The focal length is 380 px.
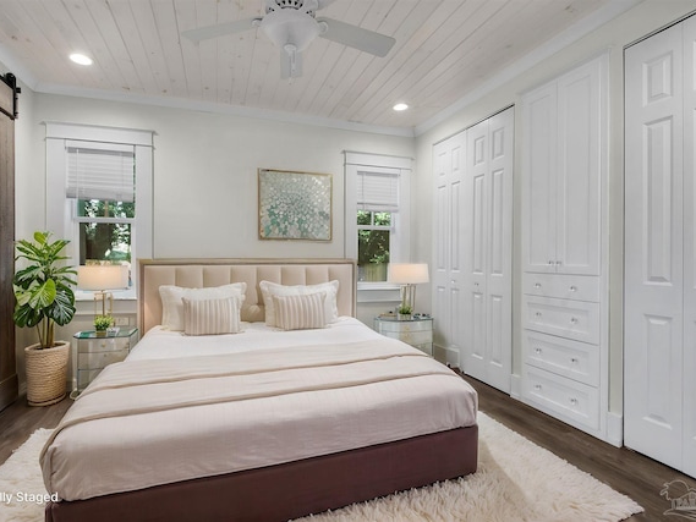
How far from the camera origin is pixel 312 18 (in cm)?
183

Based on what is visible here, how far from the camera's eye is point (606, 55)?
2.51m

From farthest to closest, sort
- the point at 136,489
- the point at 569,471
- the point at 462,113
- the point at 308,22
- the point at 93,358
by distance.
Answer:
1. the point at 462,113
2. the point at 93,358
3. the point at 569,471
4. the point at 308,22
5. the point at 136,489

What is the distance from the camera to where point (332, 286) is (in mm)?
3770

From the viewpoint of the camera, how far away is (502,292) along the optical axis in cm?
342

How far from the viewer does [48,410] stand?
2.97 m

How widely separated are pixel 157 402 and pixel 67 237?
106 inches

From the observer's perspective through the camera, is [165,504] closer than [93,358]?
Yes

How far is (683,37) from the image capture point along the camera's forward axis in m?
2.14

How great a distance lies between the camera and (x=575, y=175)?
2722 mm

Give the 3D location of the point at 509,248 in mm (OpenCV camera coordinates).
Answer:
(1392, -106, 3338)

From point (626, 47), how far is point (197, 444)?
128 inches

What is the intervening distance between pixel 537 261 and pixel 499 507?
6.11ft

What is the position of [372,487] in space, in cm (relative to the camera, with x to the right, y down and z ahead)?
(12, 111, 188)

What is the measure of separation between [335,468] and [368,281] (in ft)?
9.61

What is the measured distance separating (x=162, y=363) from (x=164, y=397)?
500mm

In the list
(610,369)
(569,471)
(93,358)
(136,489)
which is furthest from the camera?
(93,358)

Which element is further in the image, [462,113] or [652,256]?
[462,113]

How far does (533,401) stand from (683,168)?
1914 mm

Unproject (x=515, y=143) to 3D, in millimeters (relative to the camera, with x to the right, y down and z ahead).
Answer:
(1412, -992, 3262)

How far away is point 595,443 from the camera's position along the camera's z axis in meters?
2.52

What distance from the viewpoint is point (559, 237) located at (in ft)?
9.35

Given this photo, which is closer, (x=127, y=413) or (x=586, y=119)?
(x=127, y=413)
